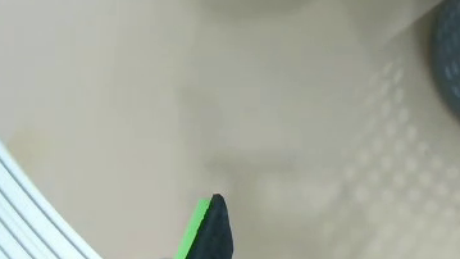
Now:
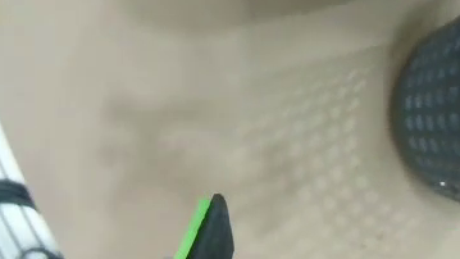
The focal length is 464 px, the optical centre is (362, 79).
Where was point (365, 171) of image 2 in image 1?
[435, 150]
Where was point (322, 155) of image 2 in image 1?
[389, 153]
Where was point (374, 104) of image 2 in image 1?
[419, 85]
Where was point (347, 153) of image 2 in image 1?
[412, 141]
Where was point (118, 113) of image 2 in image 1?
[188, 190]
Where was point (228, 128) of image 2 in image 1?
[293, 163]
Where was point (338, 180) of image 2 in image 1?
[413, 169]
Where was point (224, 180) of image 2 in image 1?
[308, 211]
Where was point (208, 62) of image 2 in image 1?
[250, 111]
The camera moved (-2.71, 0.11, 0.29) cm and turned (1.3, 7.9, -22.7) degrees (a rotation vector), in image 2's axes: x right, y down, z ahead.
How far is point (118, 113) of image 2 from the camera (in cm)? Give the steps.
In image 1: (188, 190)
Lens distortion: too large to triangulate
Estimated depth: about 36.2 cm
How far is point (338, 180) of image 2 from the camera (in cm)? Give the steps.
In image 1: (413, 169)
Lens distortion: small
Without the rotation = (413, 169) rotated by (-1.3, -7.9, 22.7) degrees = (310, 180)
Disparity in x = 310 - 338 = -28 px
Pixels from centre = 310 - 362 = -52 px
Depth = (focal length * move right - pixels from centre * move ahead) / disparity = (464 * (-2.71) - (-52) * 0.29) / (-28) = (-1257.44 - (-15.08)) / (-28) = -1242.36 / (-28) = 44.4 cm
